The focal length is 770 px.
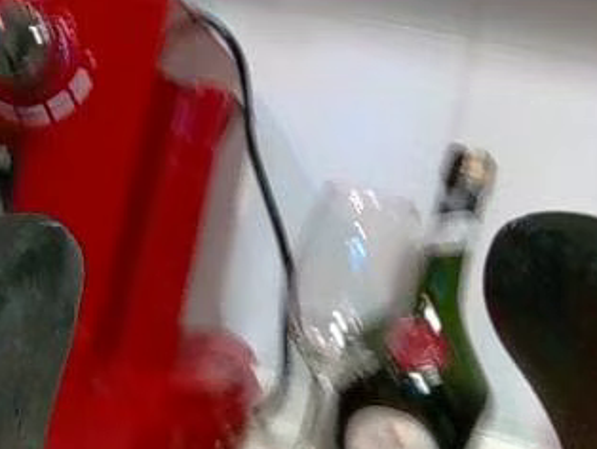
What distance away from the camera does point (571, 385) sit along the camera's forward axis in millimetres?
88

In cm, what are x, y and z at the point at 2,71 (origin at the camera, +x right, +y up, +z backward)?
(-16.2, 8.4, -40.4)

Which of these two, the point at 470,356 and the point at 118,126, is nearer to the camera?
the point at 118,126

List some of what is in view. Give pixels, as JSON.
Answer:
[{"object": "dark glass bottle", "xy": [445, 292]}]

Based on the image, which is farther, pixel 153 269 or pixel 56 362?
pixel 153 269

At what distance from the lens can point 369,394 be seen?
48.9 cm

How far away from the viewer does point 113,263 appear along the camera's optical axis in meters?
0.413

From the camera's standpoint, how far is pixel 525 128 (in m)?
0.601

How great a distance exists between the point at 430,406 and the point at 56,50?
1.005 feet

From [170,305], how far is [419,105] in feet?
0.891

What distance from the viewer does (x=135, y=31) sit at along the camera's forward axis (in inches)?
15.99

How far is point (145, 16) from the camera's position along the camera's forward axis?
0.405m

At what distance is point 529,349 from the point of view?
0.321 feet

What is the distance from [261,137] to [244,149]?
9.6cm

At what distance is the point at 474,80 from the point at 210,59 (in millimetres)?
238

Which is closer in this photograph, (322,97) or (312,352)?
(312,352)

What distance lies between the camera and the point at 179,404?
422 mm

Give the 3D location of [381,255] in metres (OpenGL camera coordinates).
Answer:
(0.051, -0.019, -0.488)
